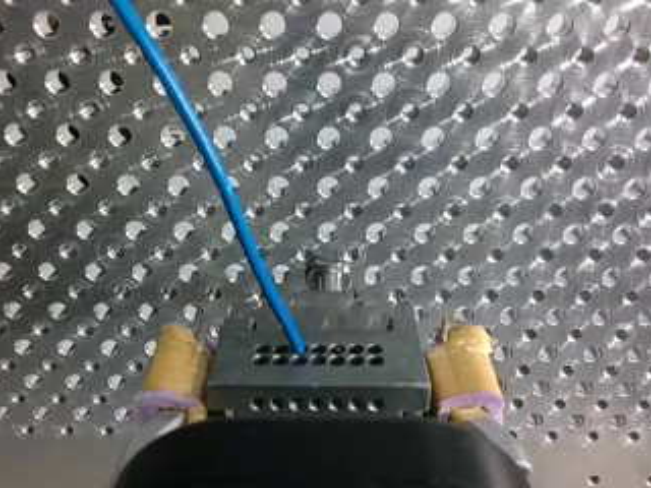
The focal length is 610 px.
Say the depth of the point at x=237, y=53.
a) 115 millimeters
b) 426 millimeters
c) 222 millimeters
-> c) 222 millimeters
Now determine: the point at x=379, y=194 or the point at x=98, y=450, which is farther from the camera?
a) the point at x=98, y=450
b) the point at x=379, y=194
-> a) the point at x=98, y=450
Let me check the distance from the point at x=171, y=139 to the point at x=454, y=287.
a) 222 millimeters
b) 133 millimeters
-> b) 133 millimeters
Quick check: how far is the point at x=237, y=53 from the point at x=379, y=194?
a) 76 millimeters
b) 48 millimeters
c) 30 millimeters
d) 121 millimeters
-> a) 76 millimeters
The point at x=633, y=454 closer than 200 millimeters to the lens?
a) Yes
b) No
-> b) No
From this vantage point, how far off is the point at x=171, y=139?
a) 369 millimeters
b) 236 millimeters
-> b) 236 millimeters
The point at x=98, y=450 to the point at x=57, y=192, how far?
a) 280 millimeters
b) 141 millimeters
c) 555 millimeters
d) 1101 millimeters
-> b) 141 millimeters
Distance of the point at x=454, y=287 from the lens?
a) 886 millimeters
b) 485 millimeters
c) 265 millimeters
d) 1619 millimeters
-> c) 265 millimeters
